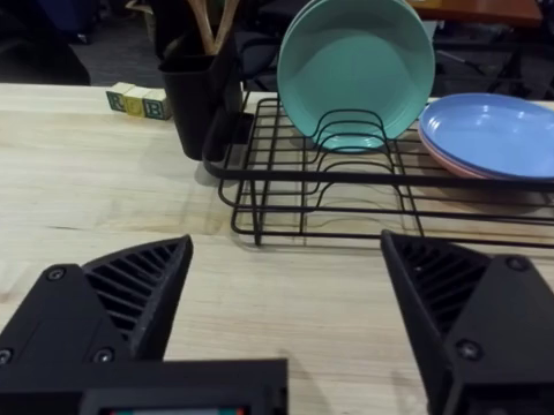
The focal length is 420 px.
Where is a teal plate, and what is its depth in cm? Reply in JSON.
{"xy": [357, 61], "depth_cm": 48.7}
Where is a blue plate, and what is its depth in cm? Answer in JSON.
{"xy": [508, 137], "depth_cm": 48.8}
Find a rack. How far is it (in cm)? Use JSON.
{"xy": [302, 191], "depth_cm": 45.5}
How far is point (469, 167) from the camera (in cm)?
40.9
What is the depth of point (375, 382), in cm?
29.9
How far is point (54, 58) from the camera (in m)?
1.525
